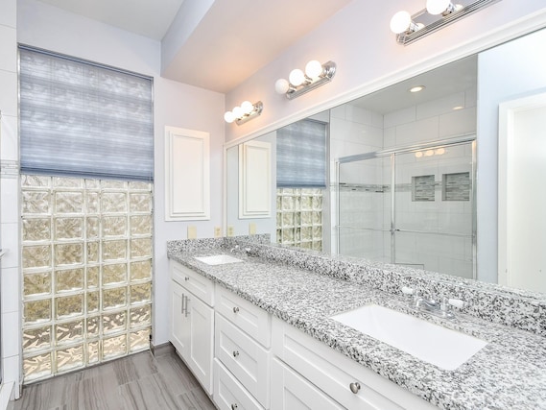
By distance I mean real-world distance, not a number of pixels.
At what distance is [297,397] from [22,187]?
2.08 m

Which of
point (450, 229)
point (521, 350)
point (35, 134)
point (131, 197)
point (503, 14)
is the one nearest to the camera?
point (521, 350)

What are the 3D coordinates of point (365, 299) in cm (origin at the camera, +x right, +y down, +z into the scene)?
(41, 41, 127)

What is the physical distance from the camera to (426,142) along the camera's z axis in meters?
1.29

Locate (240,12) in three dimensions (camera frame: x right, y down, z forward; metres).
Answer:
(-0.18, -1.05, 1.57)

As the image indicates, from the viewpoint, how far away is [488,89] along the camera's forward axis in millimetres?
1071

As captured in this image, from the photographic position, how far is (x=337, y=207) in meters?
1.75

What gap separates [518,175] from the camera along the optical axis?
3.32ft

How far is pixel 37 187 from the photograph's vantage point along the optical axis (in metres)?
1.94

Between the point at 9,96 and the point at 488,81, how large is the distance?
8.07 ft

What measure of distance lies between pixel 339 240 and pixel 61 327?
6.61 feet

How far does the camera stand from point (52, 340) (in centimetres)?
199

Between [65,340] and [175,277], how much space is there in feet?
2.72

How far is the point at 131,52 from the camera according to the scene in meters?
2.26

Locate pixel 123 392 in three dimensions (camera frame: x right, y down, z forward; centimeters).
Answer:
(-99, 123, 190)

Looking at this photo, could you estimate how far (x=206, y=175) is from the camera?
2.61 meters

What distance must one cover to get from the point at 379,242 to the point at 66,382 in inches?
89.5

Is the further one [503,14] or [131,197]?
[131,197]

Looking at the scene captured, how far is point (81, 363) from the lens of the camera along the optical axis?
83.5 inches

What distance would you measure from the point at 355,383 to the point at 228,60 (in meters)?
2.10

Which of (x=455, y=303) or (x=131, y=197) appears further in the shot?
(x=131, y=197)

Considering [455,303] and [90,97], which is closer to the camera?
[455,303]

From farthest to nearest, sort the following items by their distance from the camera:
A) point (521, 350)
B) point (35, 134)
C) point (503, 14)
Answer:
point (35, 134)
point (503, 14)
point (521, 350)
